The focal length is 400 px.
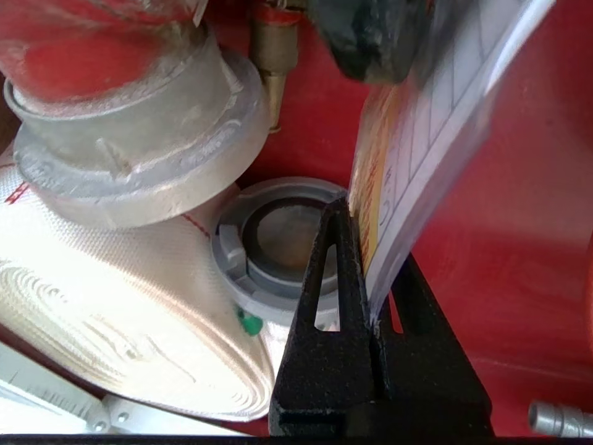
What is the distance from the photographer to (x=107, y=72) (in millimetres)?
130

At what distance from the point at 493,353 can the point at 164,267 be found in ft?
1.209

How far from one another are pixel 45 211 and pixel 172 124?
10.4cm

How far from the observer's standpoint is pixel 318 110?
24.8cm

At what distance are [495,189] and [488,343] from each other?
8.93 inches

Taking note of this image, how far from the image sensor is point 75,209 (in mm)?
153

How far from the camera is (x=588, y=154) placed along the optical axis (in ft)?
0.719

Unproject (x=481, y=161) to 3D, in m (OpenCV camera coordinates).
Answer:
(0.114, -0.038, 0.241)

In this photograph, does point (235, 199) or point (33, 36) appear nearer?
point (33, 36)

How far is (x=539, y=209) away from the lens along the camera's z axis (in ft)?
0.846

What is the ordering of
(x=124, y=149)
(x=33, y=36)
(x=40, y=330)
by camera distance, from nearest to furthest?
1. (x=33, y=36)
2. (x=124, y=149)
3. (x=40, y=330)

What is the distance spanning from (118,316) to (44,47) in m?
0.183

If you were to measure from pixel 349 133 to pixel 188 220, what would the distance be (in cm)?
11.4

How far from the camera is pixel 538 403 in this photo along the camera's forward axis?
13.58 inches

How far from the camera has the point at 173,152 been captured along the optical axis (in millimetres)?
152

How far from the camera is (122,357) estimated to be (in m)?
0.337

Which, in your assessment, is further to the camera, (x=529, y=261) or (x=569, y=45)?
(x=529, y=261)

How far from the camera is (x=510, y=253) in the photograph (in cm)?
29.8

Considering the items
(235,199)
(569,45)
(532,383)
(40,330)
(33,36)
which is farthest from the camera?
(532,383)

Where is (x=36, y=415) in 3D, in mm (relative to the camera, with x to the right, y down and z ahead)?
(-257, 191, 410)

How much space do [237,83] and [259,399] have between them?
260 millimetres

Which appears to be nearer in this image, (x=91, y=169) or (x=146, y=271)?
(x=91, y=169)

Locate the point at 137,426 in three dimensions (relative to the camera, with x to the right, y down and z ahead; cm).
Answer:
(-15.4, 19.8, 39.5)
